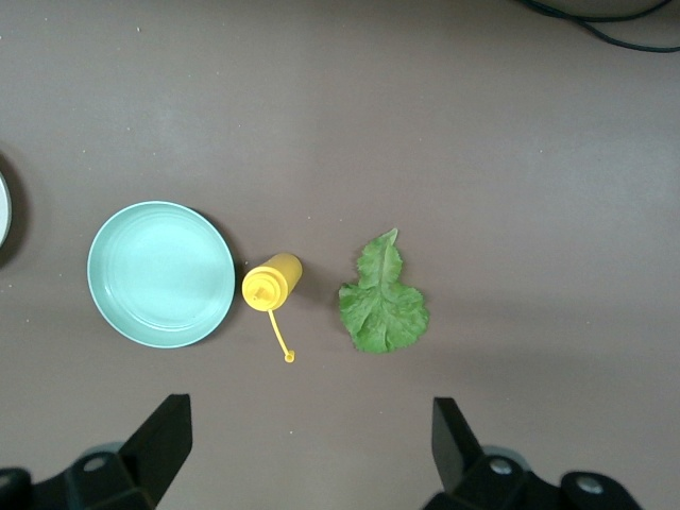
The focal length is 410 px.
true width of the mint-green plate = 20 centimetres.
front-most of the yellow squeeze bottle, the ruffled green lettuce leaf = The yellow squeeze bottle.
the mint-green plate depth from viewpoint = 56 centimetres.
